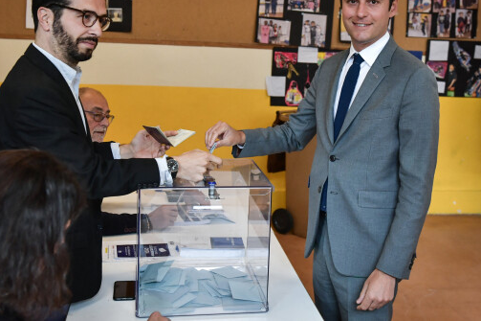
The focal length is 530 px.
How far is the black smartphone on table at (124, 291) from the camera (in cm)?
164.0
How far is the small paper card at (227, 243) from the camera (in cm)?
166.3
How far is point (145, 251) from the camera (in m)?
1.55
